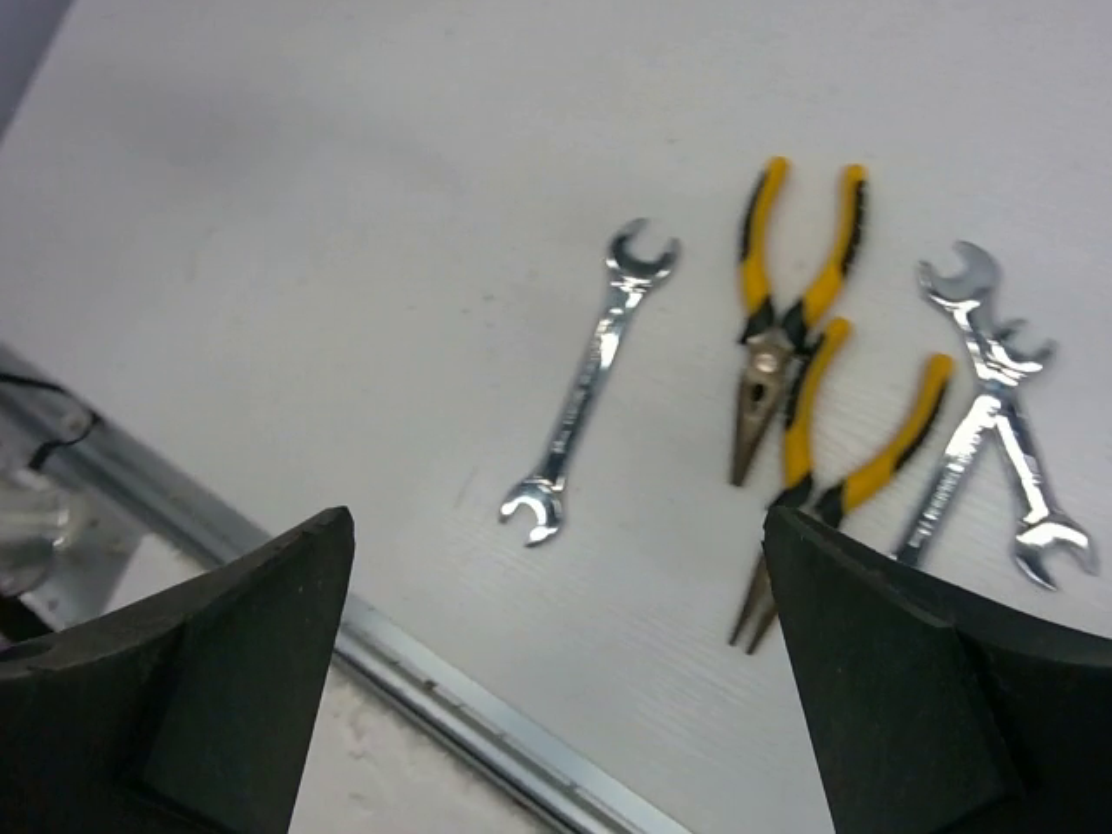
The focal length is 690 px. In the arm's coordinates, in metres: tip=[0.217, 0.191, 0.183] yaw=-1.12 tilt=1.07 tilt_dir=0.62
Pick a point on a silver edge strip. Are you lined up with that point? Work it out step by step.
Silver edge strip: at (400, 669)
Spot straight below the gripper: (680, 546)
Gap right in the image ≈ -0.157 m
Gap up in the image ≈ -0.064 m
Image right, in the arm's axes = (cos(yaw), sin(yaw)) = (cos(-1.12), sin(-1.12)) = (0.436, -0.900)
Image up, in the arm's axes = (-sin(yaw), cos(yaw)) = (0.900, 0.436)
Move = gap right × image right + gap up × image up = -0.157 × (0.436, -0.900) + (-0.064) × (0.900, 0.436) = (-0.126, 0.113) m
Target = tip + move = (0.217, 0.191) + (-0.126, 0.113) = (0.091, 0.304) m
Distance to move = √((-0.126)² + 0.113²) = 0.169 m
Lined up (within 0.02 m)? 0.169 ≥ 0.02, so no
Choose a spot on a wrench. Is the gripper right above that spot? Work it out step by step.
Wrench: at (631, 278)
Spot straight below the gripper: (680, 546)
Gap right in the image ≈ -0.019 m
Gap up in the image ≈ 0.142 m
Image right, in the arm's axes = (cos(yaw), sin(yaw)) = (cos(-1.12), sin(-1.12)) = (0.436, -0.900)
Image up, in the arm's axes = (-sin(yaw), cos(yaw)) = (0.900, 0.436)
Move = gap right × image right + gap up × image up = -0.019 × (0.436, -0.900) + 0.142 × (0.900, 0.436) = (0.120, 0.079) m
Target = tip + move = (0.217, 0.191) + (0.120, 0.079) = (0.337, 0.270) m
Distance to move = √(0.120² + 0.079²) = 0.144 m
Lined up (within 0.02 m)? 0.144 ≥ 0.02, so no
